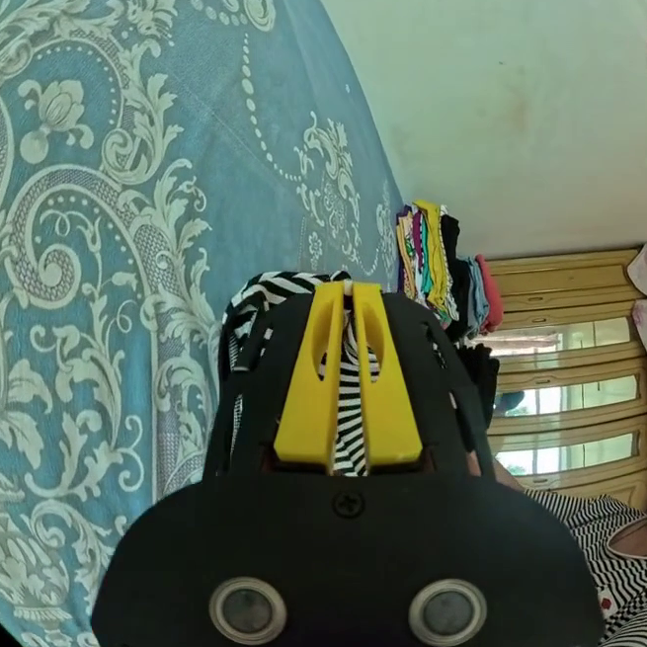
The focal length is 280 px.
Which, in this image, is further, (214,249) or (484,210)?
(484,210)

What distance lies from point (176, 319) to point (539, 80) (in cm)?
110.7

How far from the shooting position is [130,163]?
154mm

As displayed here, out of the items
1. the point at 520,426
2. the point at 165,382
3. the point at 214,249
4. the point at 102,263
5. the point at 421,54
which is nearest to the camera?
the point at 102,263

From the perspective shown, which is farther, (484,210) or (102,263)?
(484,210)

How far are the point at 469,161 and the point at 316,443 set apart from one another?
1229mm

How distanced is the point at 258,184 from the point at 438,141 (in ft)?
2.957

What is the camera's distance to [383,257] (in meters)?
0.819

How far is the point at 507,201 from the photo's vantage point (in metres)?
1.101

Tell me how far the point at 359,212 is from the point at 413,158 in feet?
1.885

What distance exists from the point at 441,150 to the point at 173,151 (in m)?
1.038

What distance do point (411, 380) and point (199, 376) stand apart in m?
0.191

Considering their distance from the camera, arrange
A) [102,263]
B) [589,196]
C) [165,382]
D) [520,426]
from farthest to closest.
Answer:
[520,426]
[589,196]
[165,382]
[102,263]

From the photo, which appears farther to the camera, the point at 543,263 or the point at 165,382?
the point at 543,263

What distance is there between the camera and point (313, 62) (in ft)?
1.256

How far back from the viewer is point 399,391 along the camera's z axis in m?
0.077

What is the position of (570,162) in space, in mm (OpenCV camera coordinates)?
(1050, -665, 749)

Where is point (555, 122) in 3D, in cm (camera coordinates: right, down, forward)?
(83.2, -70.7, 60.0)

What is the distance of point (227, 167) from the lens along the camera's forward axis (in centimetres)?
24.2

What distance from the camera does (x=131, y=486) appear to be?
14.8 centimetres

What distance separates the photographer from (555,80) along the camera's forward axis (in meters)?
0.446

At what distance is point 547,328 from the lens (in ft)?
4.810

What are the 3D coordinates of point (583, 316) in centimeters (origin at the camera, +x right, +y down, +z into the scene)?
(171.6, 0.3, 133.9)
